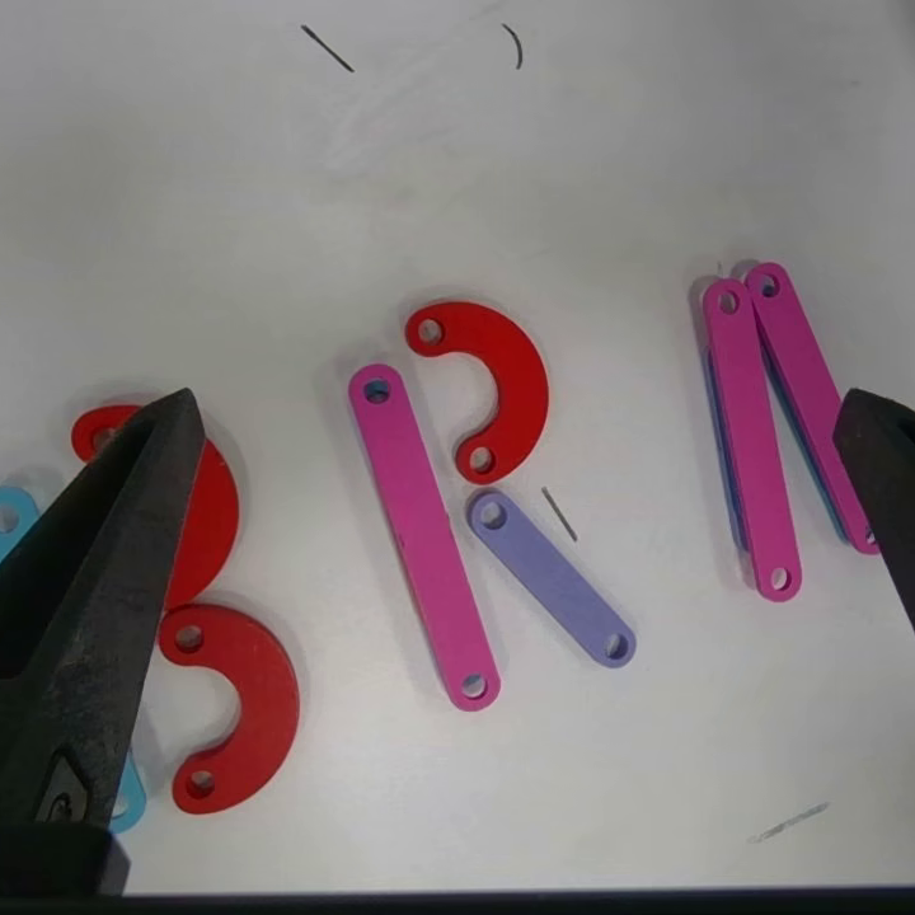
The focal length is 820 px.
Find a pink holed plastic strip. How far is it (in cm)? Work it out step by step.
Pixel: (398, 459)
Edges: (367, 366), (481, 708)
Size in pixels = sqrt((481 - 367)**2 + (708 - 366)**2) = 360 px
True size ~ 13.2 cm
Distance from the camera = focal length * true size / size in pixels = 820 * 13.2 / 360 = 30.1 cm
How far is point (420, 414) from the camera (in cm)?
30.4
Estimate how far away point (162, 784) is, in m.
0.283
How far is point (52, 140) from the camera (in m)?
0.274
